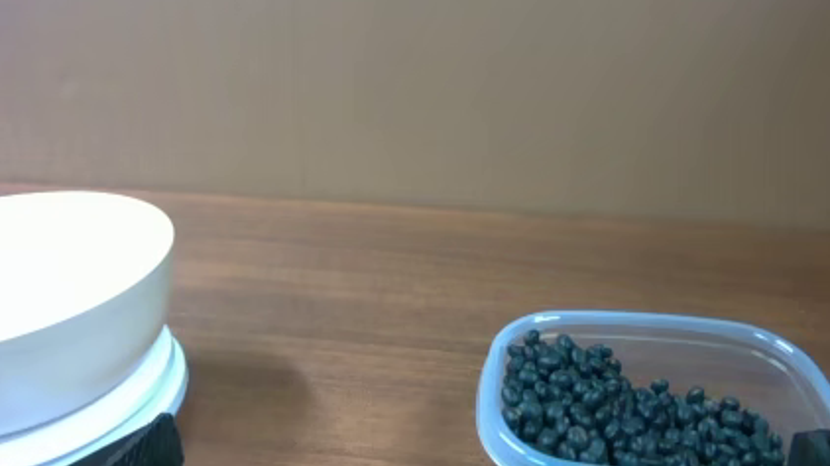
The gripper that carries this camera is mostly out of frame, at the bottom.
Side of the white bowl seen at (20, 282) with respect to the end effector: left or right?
left

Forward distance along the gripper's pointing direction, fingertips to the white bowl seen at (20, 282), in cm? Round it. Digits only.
25

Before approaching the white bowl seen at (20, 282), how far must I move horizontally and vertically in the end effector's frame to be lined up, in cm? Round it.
28 to the left / 11 down

